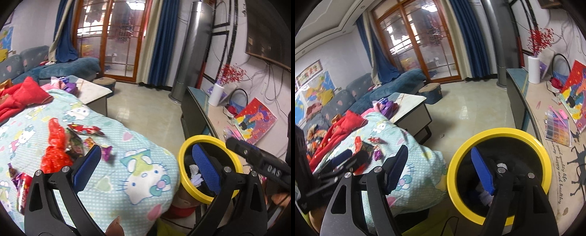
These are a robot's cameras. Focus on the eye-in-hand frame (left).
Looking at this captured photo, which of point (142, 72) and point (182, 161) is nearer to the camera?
point (182, 161)

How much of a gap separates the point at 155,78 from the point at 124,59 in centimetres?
81.8

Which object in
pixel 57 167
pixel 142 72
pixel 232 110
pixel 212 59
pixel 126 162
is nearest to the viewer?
pixel 57 167

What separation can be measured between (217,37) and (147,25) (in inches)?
44.77

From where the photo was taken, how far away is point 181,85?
5.392 feet

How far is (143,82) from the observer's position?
211.2 centimetres

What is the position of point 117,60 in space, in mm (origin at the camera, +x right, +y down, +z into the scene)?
(-585, -1162, 2123)

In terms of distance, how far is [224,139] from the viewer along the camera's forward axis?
1.672 feet

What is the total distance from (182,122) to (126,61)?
167.1cm

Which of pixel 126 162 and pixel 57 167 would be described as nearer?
pixel 57 167

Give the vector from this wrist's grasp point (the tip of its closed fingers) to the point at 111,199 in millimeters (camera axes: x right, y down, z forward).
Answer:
(-54, 100, 6)

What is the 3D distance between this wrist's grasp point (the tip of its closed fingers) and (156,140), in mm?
942

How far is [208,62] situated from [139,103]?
1281 millimetres

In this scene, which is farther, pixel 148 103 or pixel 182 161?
pixel 148 103

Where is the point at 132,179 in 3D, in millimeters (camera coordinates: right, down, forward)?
(-24, 116, 179)

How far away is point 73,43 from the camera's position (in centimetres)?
175.1

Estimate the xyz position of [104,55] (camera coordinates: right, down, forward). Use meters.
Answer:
(-0.850, -1.276, 2.008)

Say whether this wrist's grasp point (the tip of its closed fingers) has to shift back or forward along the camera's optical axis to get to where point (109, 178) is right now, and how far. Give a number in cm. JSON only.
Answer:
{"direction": "forward", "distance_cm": 4.2}

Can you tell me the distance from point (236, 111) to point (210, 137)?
625 millimetres

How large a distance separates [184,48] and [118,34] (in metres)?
1.368

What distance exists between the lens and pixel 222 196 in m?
0.040

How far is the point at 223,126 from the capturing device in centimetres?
62.0

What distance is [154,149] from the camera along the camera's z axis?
24.9cm

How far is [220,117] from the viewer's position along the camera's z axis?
0.723 meters

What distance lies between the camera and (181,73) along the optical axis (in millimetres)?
1573

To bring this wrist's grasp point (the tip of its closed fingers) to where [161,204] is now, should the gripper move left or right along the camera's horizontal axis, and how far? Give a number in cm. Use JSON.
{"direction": "right", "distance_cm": 2.8}

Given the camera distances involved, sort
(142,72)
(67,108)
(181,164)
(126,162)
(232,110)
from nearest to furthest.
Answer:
(126,162), (181,164), (67,108), (232,110), (142,72)
